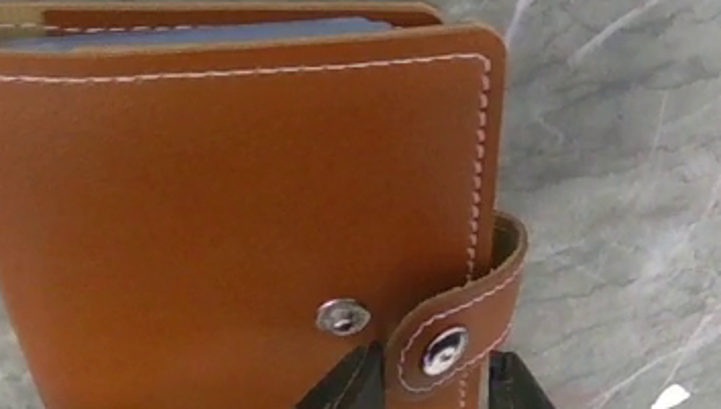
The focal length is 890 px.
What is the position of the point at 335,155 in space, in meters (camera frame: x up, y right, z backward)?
(0.007, -0.003, -0.131)

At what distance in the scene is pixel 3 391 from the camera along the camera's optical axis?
0.583ft

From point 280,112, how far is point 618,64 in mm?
60

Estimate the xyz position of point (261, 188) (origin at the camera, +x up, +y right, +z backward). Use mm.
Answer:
(2, -14, -134)

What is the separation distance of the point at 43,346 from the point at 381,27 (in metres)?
0.076

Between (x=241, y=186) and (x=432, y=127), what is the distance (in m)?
0.029

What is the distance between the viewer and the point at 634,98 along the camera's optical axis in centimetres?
15.3

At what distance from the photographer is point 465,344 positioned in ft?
0.496

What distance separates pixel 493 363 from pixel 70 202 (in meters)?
0.066

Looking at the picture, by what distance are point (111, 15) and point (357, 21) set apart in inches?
1.38

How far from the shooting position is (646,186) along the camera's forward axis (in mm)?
166

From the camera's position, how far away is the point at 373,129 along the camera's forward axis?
5.11 inches

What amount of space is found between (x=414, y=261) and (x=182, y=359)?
43 millimetres

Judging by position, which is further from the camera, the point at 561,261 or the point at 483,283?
the point at 561,261

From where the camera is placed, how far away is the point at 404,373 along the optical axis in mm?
151

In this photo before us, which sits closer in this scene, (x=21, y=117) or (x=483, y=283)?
(x=21, y=117)

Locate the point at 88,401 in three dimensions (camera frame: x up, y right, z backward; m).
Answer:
(-0.034, -0.047, -0.158)

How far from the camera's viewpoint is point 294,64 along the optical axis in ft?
0.404

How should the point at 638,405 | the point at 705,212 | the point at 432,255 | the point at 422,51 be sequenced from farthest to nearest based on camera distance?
the point at 638,405
the point at 705,212
the point at 432,255
the point at 422,51

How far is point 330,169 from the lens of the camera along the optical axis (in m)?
0.133

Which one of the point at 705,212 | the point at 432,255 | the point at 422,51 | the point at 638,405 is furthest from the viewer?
the point at 638,405

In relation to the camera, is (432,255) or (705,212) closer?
(432,255)

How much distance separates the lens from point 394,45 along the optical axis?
0.404 feet
